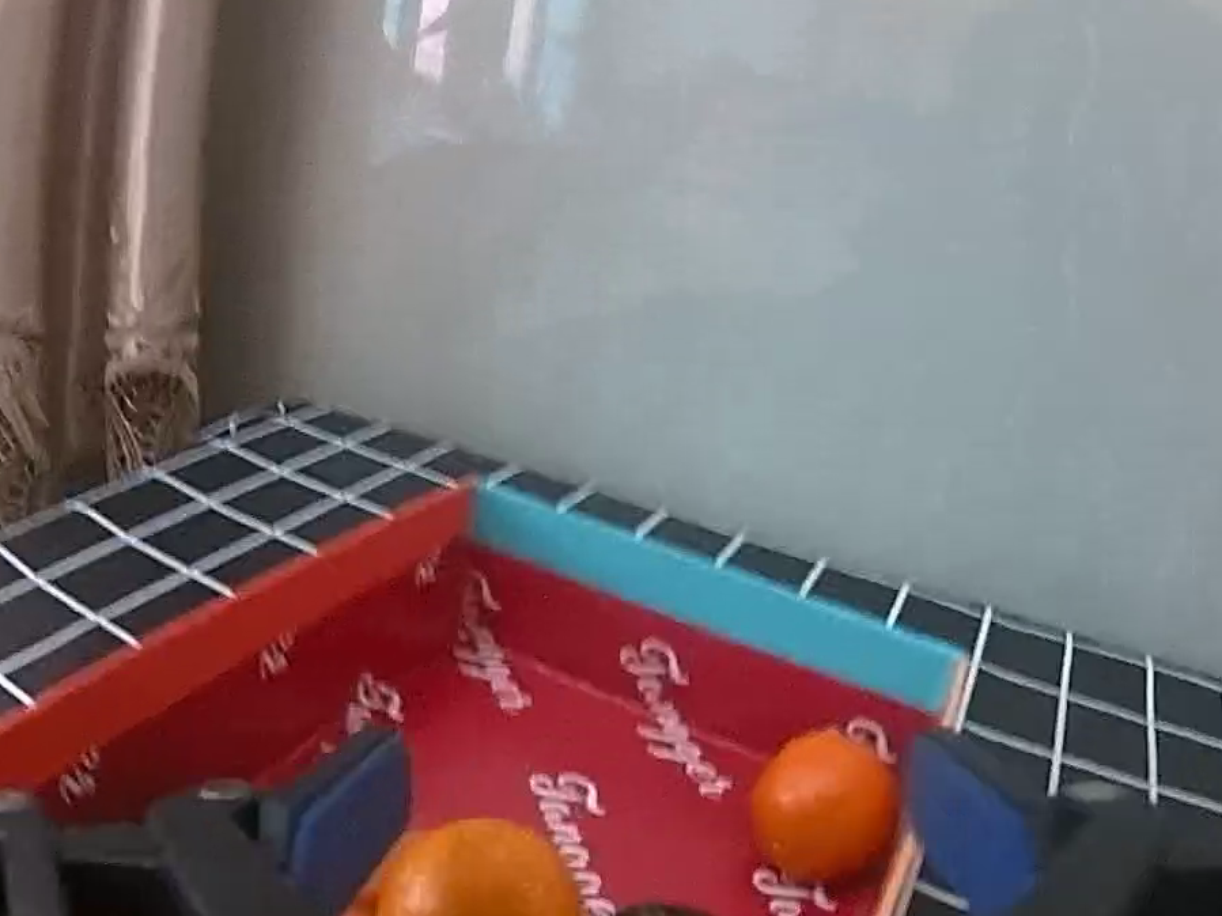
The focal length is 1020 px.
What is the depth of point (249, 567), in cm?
35.7
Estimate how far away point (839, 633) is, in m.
0.285
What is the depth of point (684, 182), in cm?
46.4
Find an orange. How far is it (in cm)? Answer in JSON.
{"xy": [825, 797], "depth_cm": 24.6}
